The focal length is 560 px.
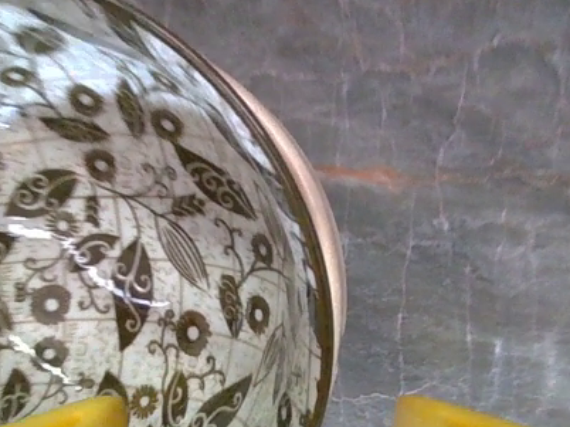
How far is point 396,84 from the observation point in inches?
6.45

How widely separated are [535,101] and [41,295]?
0.143 meters

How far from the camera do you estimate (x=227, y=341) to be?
0.132m

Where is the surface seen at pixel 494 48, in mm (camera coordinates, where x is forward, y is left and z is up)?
(158, -58, 46)

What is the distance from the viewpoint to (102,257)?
0.472 ft

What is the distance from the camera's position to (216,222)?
0.131 metres

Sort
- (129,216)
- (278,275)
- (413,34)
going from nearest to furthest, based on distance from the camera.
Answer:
(278,275) → (129,216) → (413,34)

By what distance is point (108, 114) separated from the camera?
12.8 centimetres

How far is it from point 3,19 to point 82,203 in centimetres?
5.1

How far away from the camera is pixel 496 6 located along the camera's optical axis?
0.158 m

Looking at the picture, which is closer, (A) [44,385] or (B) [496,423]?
(B) [496,423]

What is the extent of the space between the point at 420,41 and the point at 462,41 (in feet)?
0.038

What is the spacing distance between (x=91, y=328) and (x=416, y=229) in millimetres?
94

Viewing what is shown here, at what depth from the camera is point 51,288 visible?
0.144 meters

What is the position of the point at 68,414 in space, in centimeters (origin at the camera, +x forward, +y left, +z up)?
(8.1, 3.2, -3.0)

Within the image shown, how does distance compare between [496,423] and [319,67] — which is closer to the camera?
[496,423]

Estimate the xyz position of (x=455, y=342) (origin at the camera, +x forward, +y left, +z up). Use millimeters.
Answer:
(156, -47, -36)

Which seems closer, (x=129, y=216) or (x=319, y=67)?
(x=129, y=216)

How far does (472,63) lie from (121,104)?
9.8cm

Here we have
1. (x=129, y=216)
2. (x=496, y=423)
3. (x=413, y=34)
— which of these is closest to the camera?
(x=496, y=423)

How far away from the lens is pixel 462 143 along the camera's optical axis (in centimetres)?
15.8

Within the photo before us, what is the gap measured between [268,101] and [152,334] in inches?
3.10

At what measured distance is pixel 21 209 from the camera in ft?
0.460
